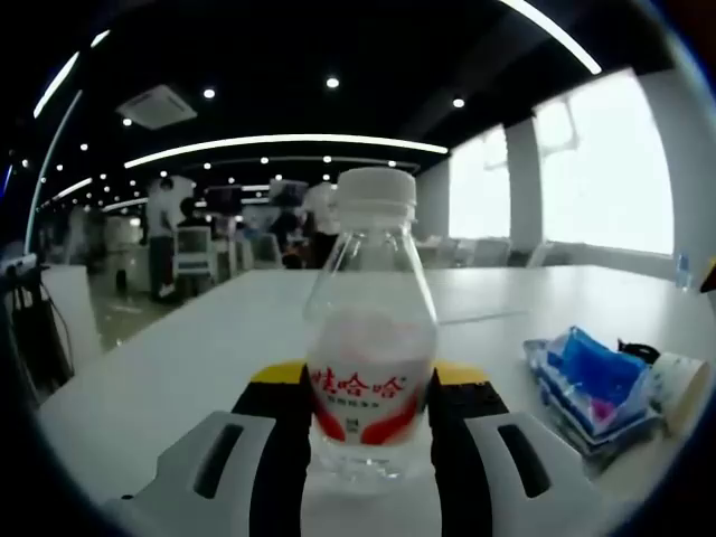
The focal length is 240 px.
Query: Estimate the distance from the camera to the spot at (238, 138). Measure in m. No need to be exact.
Result: 3.3m
Query: At what distance from the camera does the spot at (427, 258) appear, in m? No need to be exact.
Result: 3.1m
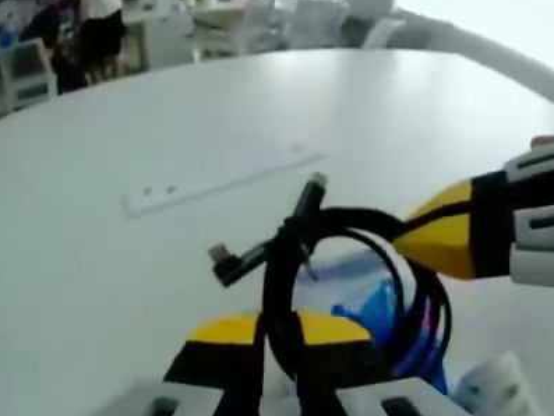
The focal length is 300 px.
Query: Estimate the distance from the camera to the spot at (64, 345). Measure in m. No need to be exact.
Result: 0.2m
Query: At what distance from the camera does the spot at (140, 134) appear, in m? No need to be exact.
Result: 0.5m
